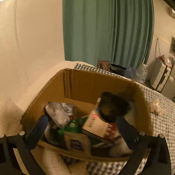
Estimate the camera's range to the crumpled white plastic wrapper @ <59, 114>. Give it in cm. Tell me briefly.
The crumpled white plastic wrapper @ <59, 114> sits about 16.8 centimetres away.
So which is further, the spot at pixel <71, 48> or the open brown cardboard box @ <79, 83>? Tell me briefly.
Probably the spot at pixel <71, 48>.
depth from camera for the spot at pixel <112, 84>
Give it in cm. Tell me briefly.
The depth is 23.6 centimetres.
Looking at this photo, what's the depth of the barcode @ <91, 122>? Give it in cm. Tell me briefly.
That's 16.2 centimetres.
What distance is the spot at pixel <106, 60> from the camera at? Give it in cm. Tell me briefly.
Depth: 179.4 centimetres.
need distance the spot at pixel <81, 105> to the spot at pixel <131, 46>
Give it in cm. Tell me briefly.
Close to 192.7 centimetres.
